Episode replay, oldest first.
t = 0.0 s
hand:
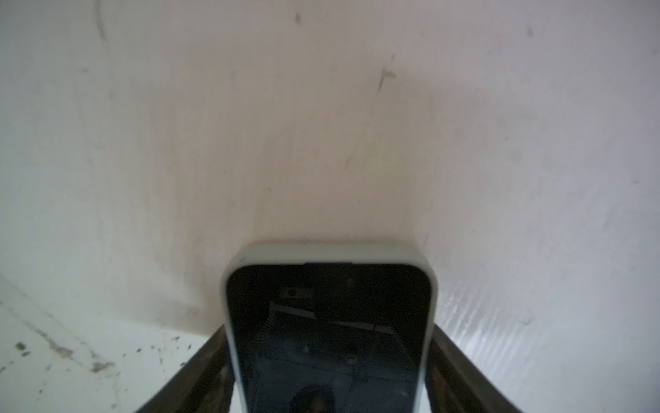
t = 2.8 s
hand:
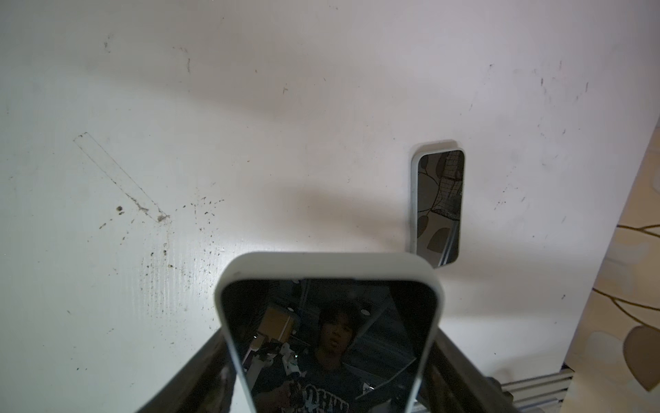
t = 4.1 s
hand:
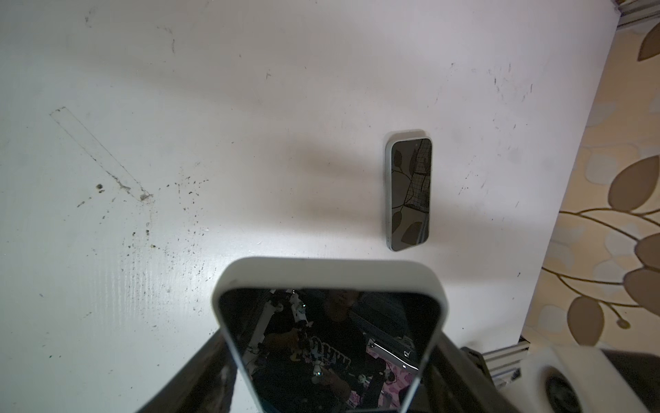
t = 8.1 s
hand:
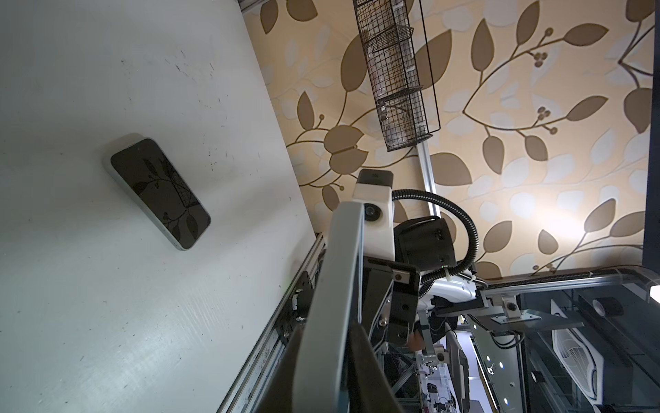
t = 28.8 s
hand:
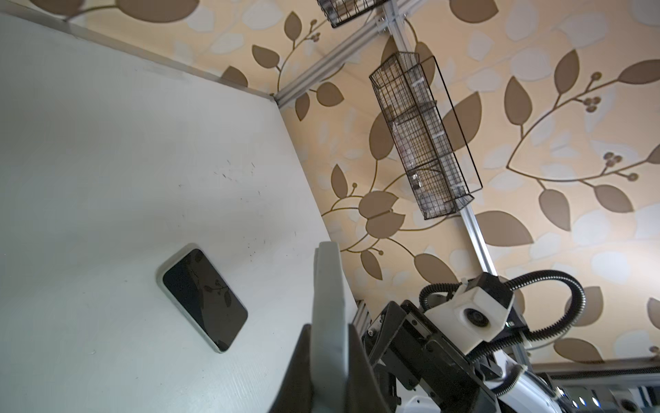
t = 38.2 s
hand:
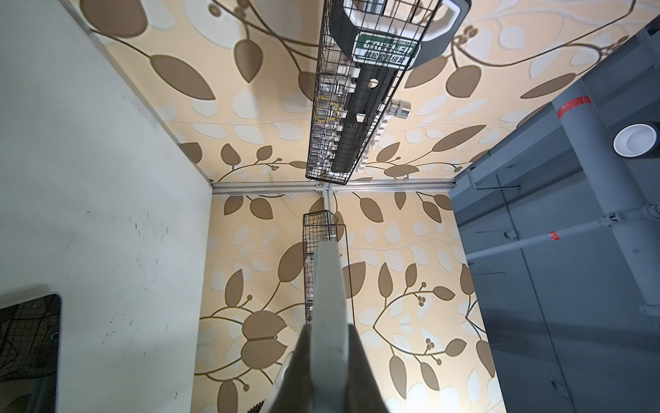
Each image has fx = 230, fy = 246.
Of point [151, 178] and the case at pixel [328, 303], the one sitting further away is point [151, 178].
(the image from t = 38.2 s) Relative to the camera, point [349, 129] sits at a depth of 35.6 centimeters.
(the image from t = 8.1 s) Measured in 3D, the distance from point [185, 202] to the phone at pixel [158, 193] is 4.0 centimeters.
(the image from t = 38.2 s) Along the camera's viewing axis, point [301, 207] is 87.5 centimeters out.
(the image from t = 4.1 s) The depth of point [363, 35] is 26.3 centimeters.
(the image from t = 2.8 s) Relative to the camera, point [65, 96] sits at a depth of 17.5 centimeters.
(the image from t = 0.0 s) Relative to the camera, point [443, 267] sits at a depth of 8.7 centimeters.
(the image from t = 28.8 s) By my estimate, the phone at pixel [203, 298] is 34.9 centimeters from the camera.
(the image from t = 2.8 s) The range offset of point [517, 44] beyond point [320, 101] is 5.7 centimeters.
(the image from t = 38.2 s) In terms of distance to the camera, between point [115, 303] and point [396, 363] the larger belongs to point [396, 363].
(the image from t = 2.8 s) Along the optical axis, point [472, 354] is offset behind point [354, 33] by 16.6 centimeters.
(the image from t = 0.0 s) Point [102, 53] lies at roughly 6.4 centimeters from the camera.
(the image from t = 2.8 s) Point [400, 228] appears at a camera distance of 29.5 centimeters.
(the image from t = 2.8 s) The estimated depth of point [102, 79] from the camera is 17.9 centimeters.
